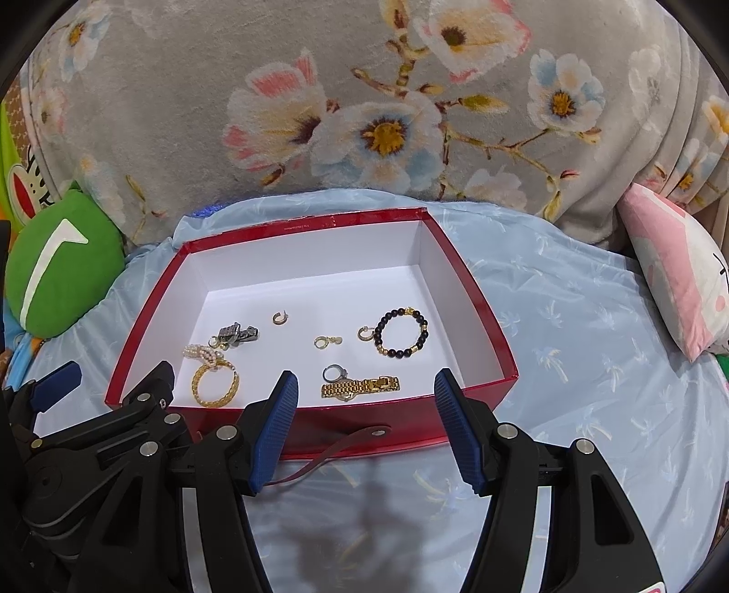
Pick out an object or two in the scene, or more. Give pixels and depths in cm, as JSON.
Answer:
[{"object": "floral blanket", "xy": [364, 114], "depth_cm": 34.3}]

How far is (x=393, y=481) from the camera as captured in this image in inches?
7.68

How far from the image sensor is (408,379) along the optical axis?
26.5 centimetres

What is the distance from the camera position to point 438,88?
0.995ft

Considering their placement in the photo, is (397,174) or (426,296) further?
(397,174)

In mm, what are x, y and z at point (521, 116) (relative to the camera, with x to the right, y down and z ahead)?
(241, -296, 317)

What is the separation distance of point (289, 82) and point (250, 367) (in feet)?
1.24

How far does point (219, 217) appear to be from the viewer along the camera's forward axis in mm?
438

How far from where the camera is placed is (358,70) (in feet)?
0.94

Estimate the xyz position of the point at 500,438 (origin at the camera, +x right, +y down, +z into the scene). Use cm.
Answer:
(3.9, 3.8, 6.9)

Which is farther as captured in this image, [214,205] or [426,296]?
[214,205]

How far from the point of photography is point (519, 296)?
13.57 inches

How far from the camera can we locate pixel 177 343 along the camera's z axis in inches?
11.09

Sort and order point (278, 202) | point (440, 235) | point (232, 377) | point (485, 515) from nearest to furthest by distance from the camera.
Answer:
point (485, 515)
point (232, 377)
point (440, 235)
point (278, 202)

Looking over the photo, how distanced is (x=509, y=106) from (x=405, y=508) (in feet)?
1.69

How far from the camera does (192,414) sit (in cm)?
15.4

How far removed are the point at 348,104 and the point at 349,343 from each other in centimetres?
33.0

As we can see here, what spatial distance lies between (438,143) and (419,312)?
0.27 meters
